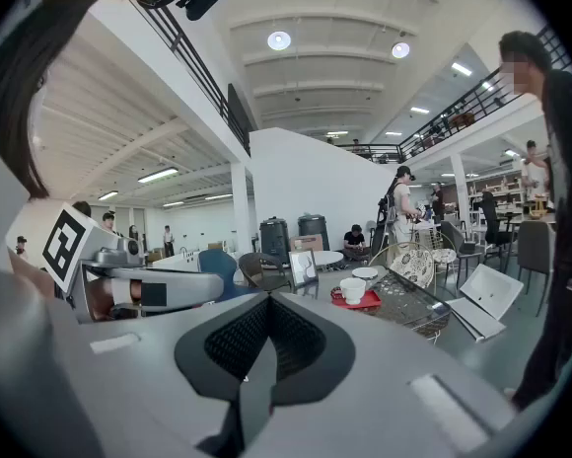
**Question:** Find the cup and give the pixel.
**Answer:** (x=352, y=290)

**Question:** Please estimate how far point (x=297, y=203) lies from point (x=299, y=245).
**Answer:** The segment joining point (x=297, y=203) and point (x=299, y=245) has a length of 2.81 m.

